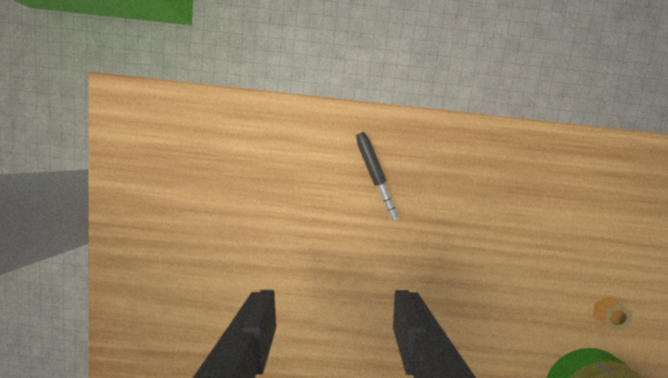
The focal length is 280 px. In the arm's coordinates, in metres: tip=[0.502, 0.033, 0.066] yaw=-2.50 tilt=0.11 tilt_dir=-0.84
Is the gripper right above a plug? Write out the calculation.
Plug: pixel (376, 172)
Spot straight below the gripper: (335, 241)
Error right in the image ≈ 0.029 m
Error up in the image ≈ 0.053 m
Image right, in the arm's axes = (cos(yaw), sin(yaw)) = (cos(-2.50), sin(-2.50)) = (-0.801, -0.598)
Image up, in the arm's axes = (-sin(yaw), cos(yaw)) = (0.598, -0.801)
Move = error right * image right + error up * image up = 0.029 * (-0.801, -0.598) + 0.053 * (0.598, -0.801) = (0.008, -0.060) m
New position = tip + move = (0.502, 0.033) + (0.008, -0.060) = (0.510, -0.027) m
Length of the move = sqrt(0.008^2 + (-0.060)^2) = 0.061 m
Lined up (within 0.02 m)? 0.061 >= 0.02, so no
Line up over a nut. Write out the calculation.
Nut: pixel (617, 316)
Spot straight below the gripper: (335, 241)
Error right in the image ≈ 0.218 m
Error up in the image ≈ -0.059 m
Image right, in the arm's axes = (cos(yaw), sin(yaw)) = (cos(-2.50), sin(-2.50)) = (-0.801, -0.598)
Image up, in the arm's axes = (-sin(yaw), cos(yaw)) = (0.598, -0.801)
Move = error right * image right + error up * image up = 0.218 * (-0.801, -0.598) + (-0.059) * (0.598, -0.801) = (-0.210, -0.083) m
New position = tip + move = (0.502, 0.033) + (-0.210, -0.083) = (0.292, -0.050) m
Length of the move = sqrt((-0.210)^2 + (-0.083)^2) = 0.226 m
Lined up already (within 0.02 m)? 0.226 >= 0.02, so no
